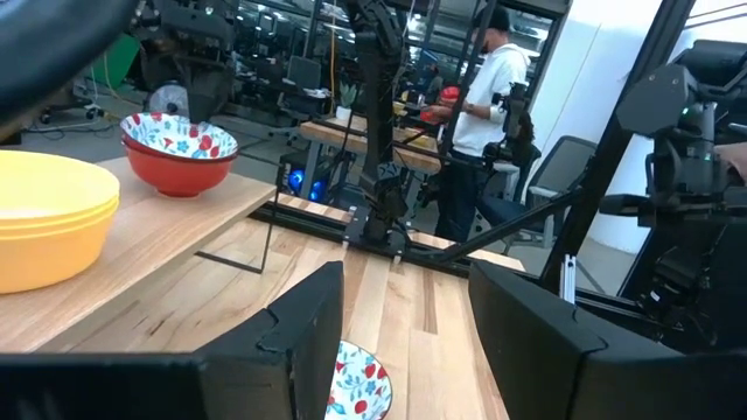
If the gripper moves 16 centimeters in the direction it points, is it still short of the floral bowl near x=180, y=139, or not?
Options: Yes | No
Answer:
Yes
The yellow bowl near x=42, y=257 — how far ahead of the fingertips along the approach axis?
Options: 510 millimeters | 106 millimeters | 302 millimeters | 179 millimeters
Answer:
106 millimeters
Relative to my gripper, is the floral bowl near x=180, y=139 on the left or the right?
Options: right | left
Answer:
left
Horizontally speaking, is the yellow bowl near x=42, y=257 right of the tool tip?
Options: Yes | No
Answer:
No
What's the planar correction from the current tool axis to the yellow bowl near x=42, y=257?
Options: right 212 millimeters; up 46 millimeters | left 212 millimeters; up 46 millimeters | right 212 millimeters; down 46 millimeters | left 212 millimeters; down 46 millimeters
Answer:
left 212 millimeters; down 46 millimeters
